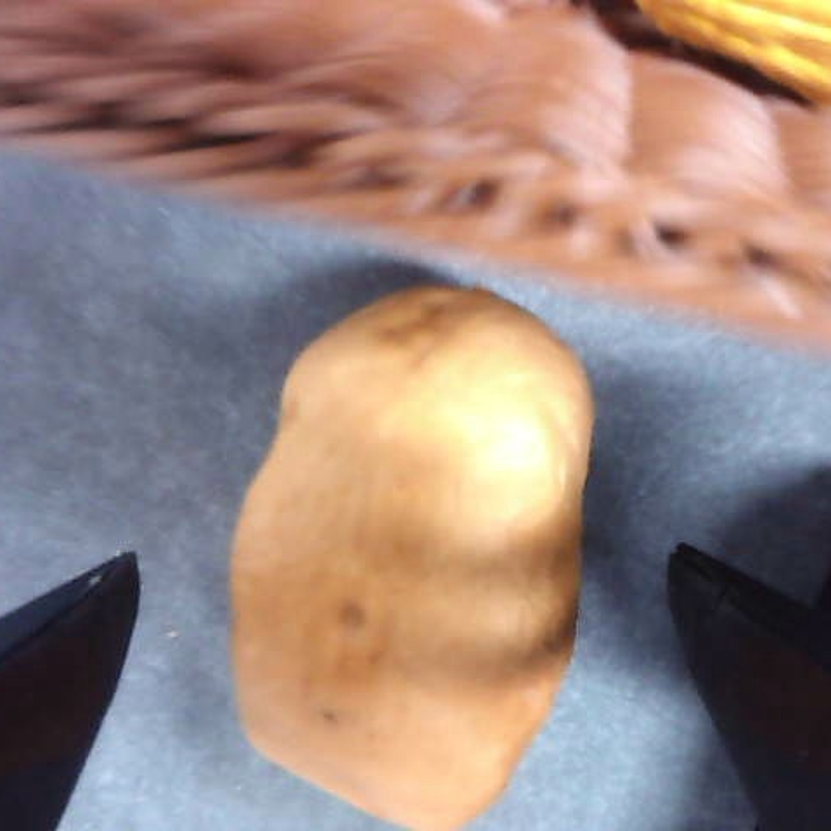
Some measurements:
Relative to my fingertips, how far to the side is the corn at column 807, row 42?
right 7.3 centimeters
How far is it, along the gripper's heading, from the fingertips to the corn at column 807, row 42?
4.4 centimeters
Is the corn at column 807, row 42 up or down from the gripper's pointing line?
up
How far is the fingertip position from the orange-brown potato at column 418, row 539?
1.9 centimeters
